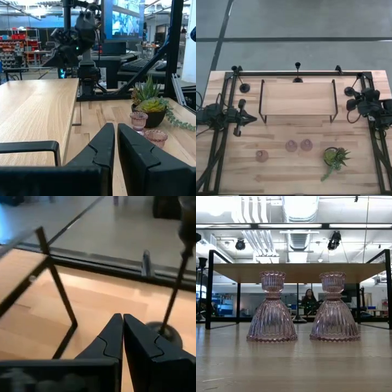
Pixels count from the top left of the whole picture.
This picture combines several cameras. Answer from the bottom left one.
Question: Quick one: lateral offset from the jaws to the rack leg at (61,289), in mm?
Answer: That's 75 millimeters to the left.

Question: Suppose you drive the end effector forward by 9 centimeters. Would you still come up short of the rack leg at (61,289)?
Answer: yes

